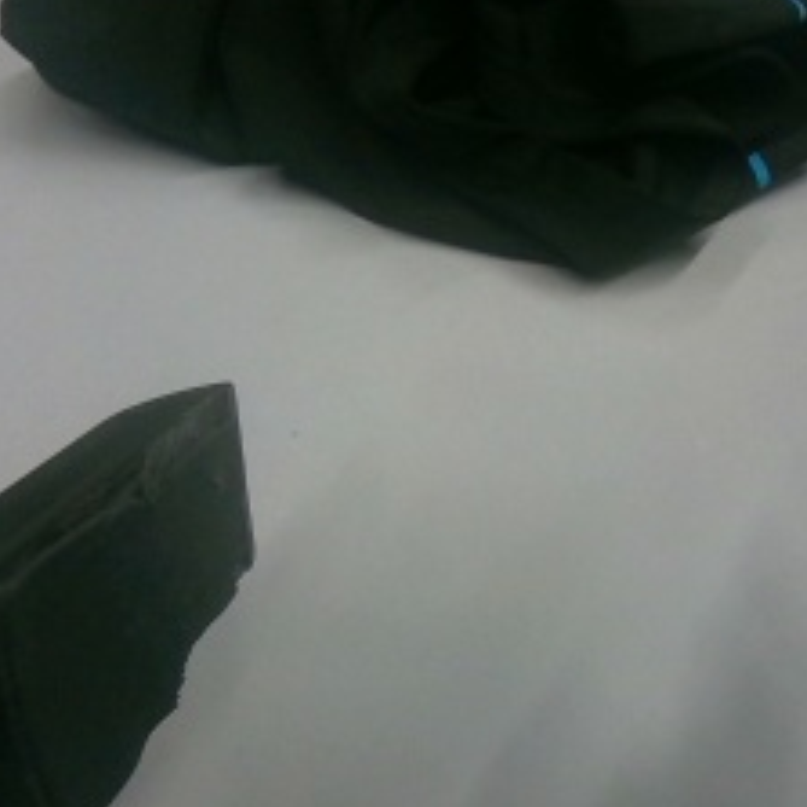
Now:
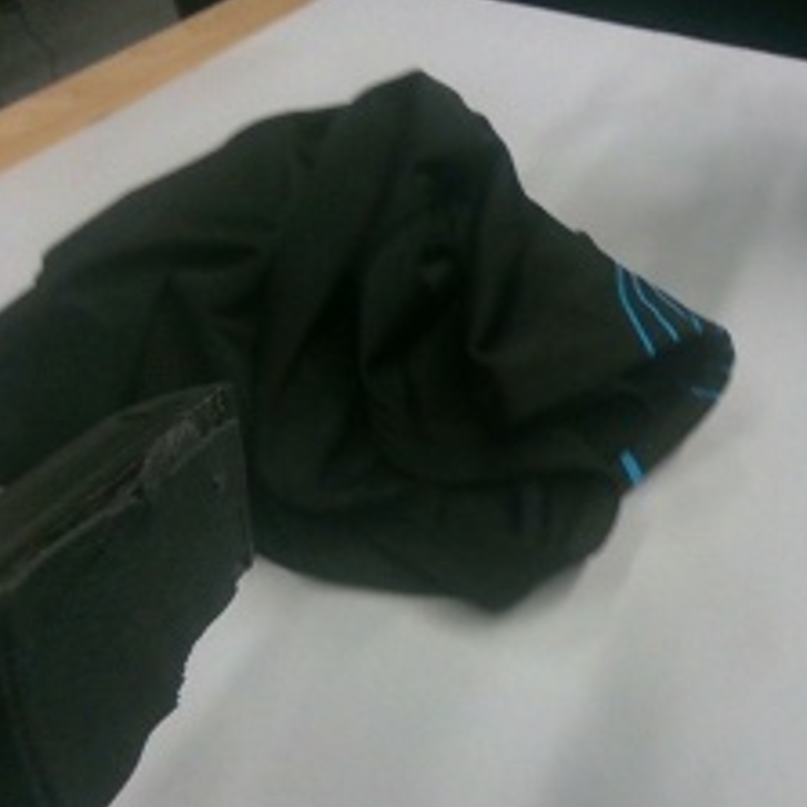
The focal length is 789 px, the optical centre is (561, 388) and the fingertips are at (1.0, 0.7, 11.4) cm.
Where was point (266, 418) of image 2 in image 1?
[360, 37]
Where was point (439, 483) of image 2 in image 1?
[544, 137]
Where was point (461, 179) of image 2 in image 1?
out of view
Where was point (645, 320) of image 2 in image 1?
out of view
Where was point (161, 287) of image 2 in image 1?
out of view
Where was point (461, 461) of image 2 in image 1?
[571, 120]
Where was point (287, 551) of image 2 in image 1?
[366, 197]
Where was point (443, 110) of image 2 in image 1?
out of view
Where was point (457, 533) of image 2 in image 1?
[558, 185]
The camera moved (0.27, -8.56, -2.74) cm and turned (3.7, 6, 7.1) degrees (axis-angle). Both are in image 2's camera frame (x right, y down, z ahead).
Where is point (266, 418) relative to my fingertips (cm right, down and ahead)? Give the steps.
In image 1: (360, 37)
Lens distortion: small
With the camera's turn undone = (360, 37) rotated by (-3.7, -6, -7.1) degrees = (236, 118)
Shift in y = 118 − 418 = -300 px
Pixels from centre = 118 − 388 = -270 px
Depth = (focal length × move down − pixels from centre × move ahead) / shift = (789 × (-8.56) − (-270) × (-2.74)) / (-300) = (-6753.84 − 739.8) / (-300) = -7493.64 / (-300) = 25.0 cm
Right of the camera = (x − centre x) × depth / focal length = (266 − 561) × 25.0 / 789 = -9.3 cm
Down from the camera = (y − centre y) × depth / focal length = (418 − 388) × 25.0 / 789 = 1.0 cm
Offset = (right, down, depth) − fingertips = (-9.3, 1.0, 25.0) − (1.0, 0.7, 11.4) = (-10.3, 0.3, 13.6) cm
Would closing now pinch that exact spot? no
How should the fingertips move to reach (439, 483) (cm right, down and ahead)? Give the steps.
In image 1: (544, 137)
Lens distortion: small
With the camera's turn undone = (544, 137) rotated by (-3.7, -6, -7.1) degrees = (434, 199)
Shift in y = 199 − 483 = -284 px
Pixels from centre = 199 − 388 = -189 px
Depth = (focal length × move down − pixels from centre × move ahead) / shift = (789 × (-8.56) − (-189) × (-2.74)) / (-284) = (-6753.84 − 517.86) / (-284) = -7271.7 / (-284) = 25.6 cm
Right of the camera = (x − centre x) × depth / focal length = (439 − 561) × 25.6 / 789 = -4.0 cm
Down from the camera = (y − centre y) × depth / focal length = (483 − 388) × 25.6 / 789 = 3.1 cm
Offset = (right, down, depth) − fingertips = (-4.0, 3.1, 25.6) − (1.0, 0.7, 11.4) = (-5.0, 2.4, 14.2) cm
Would closing now pinch that exact spot? no
